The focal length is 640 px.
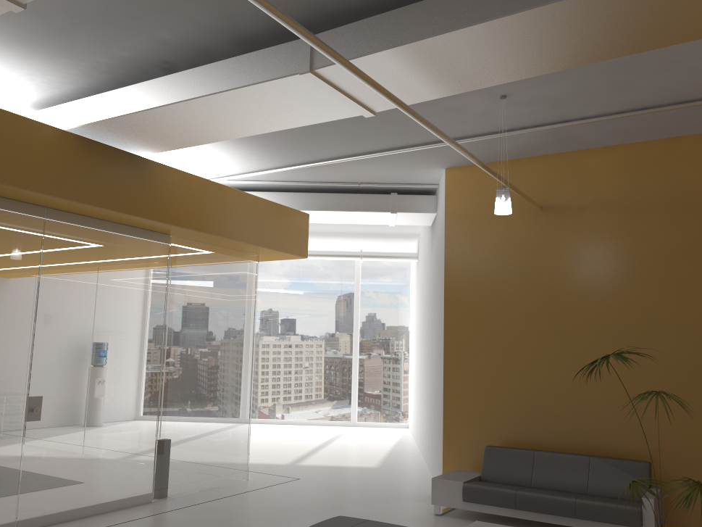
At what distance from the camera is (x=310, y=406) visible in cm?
1669

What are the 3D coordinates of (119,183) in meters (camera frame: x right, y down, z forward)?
(-2.52, -0.87, 7.02)

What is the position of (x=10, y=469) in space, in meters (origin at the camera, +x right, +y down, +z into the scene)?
(-3.35, 2.03, 6.35)

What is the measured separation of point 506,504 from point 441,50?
4902 mm

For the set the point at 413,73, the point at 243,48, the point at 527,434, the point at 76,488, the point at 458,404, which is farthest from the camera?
the point at 458,404

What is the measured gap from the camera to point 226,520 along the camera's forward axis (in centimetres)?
704

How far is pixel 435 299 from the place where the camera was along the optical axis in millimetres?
10217

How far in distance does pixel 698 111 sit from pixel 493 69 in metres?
3.21

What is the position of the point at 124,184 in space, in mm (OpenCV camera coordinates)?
(-2485, -865, 7069)

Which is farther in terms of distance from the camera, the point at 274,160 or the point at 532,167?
the point at 274,160

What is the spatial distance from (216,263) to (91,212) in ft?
7.25

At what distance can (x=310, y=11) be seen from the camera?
16.7ft

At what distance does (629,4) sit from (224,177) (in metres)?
6.93

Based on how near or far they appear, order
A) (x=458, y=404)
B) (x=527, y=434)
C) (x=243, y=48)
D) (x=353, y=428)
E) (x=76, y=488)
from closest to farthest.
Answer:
(x=243, y=48)
(x=76, y=488)
(x=527, y=434)
(x=458, y=404)
(x=353, y=428)

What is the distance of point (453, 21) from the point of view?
440 centimetres

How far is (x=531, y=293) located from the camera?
8264 mm

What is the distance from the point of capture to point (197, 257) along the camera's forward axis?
8.62 meters

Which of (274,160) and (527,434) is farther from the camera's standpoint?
(274,160)

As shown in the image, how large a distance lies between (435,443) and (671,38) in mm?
6815

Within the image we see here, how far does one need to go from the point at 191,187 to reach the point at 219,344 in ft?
7.49

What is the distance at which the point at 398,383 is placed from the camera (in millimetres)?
16695

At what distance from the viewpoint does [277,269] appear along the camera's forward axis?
56.5ft
